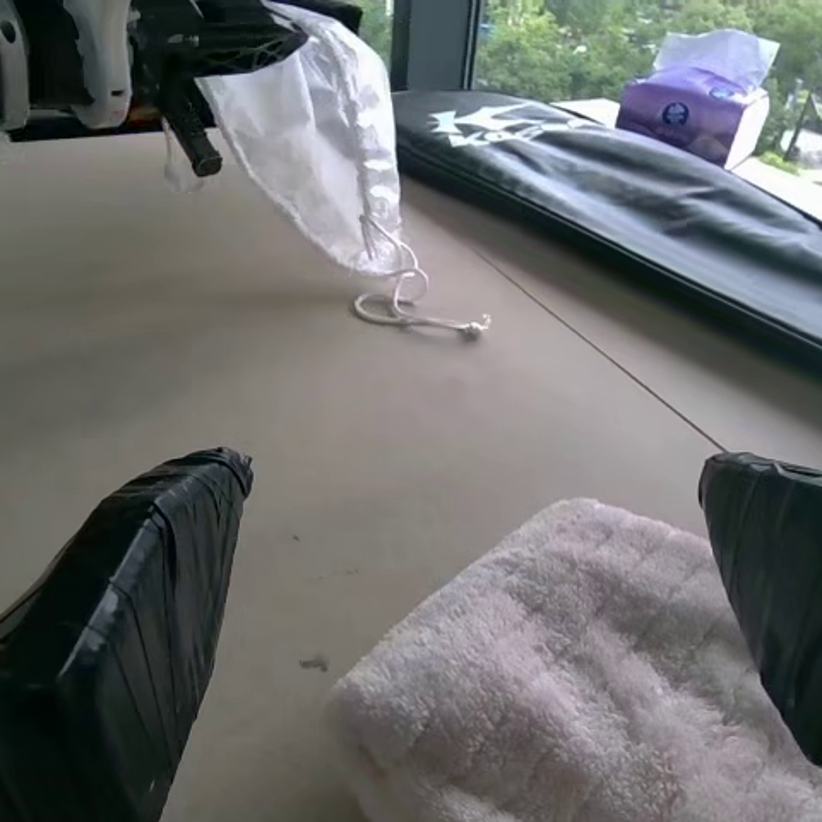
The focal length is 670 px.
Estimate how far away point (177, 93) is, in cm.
30.2
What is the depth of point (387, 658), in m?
0.17
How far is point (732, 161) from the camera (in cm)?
59.5
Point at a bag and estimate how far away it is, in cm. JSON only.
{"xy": [319, 129], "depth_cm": 35.1}
